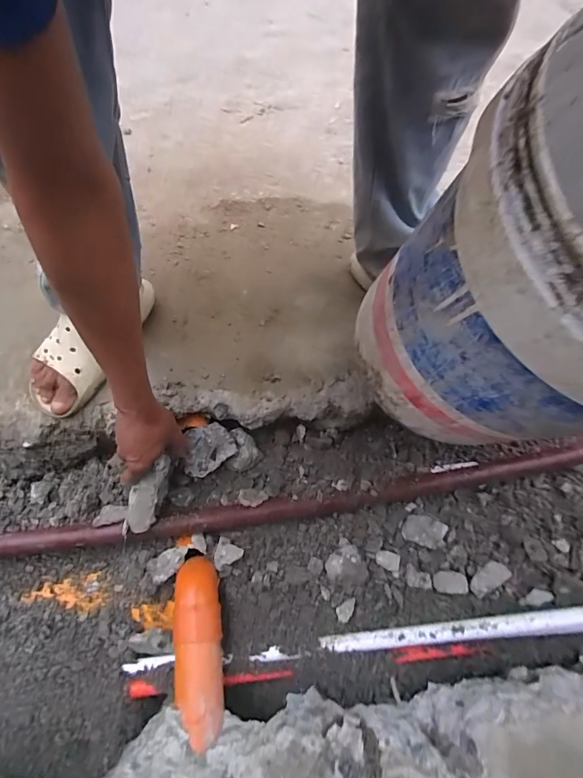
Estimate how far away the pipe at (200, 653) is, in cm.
50.0
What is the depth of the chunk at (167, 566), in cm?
56.2
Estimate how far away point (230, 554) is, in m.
0.555
